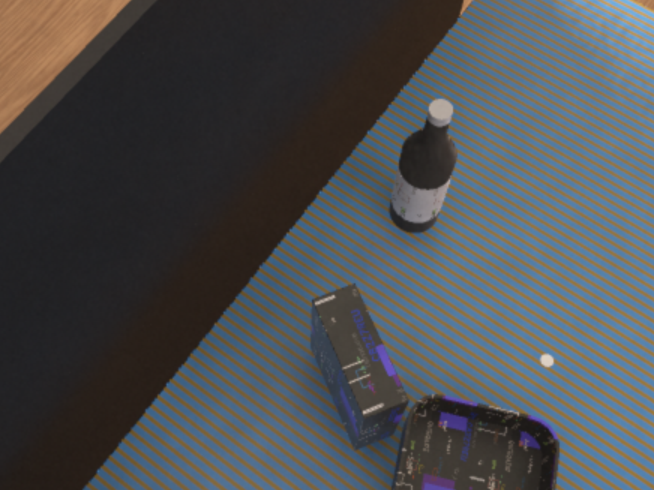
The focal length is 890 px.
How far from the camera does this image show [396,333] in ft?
4.351

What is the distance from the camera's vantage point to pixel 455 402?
1216 mm

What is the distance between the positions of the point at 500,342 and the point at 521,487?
0.674 feet

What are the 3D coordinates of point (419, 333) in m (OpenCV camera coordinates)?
(0.135, 0.130, 1.327)

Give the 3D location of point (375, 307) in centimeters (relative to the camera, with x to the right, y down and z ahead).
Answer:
(7.2, 9.4, 134.1)

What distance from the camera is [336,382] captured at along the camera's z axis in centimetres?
117.9

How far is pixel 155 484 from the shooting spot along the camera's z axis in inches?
48.48

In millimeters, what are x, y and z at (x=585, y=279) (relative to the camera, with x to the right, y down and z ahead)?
(385, 51, 1367)

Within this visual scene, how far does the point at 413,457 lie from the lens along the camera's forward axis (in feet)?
4.114

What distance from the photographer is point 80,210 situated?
3.044 ft

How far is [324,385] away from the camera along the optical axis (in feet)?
4.241

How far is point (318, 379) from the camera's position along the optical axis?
4.251ft

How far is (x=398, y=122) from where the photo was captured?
57.71 inches

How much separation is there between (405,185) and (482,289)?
8.44 inches
